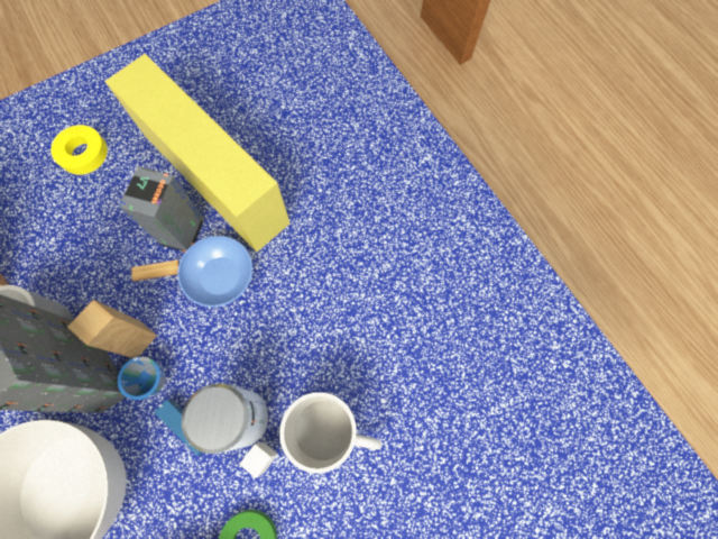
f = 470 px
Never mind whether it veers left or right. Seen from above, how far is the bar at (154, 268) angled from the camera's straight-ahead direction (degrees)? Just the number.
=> 78
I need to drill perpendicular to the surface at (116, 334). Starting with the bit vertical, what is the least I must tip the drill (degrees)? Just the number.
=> 90
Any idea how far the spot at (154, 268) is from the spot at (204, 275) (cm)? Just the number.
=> 7
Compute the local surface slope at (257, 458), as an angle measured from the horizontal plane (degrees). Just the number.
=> 0
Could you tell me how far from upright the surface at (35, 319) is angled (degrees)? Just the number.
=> 0
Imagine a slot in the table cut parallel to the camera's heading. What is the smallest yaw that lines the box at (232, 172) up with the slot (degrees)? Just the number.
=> 47
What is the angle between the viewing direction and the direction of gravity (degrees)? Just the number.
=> 18
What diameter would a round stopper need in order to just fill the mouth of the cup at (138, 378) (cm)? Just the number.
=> 4
